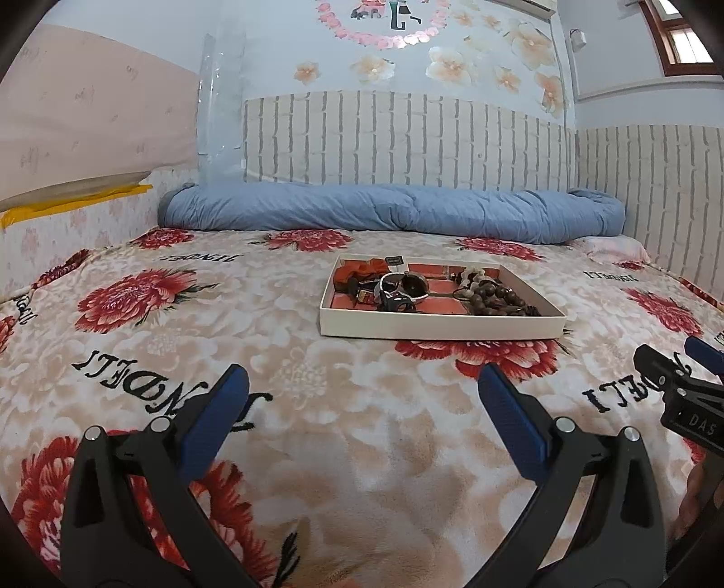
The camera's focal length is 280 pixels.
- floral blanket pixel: (317, 430)
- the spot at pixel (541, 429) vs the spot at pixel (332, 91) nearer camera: The spot at pixel (541, 429)
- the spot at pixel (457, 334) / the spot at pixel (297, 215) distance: 733 mm
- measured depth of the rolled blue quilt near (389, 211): 901 mm
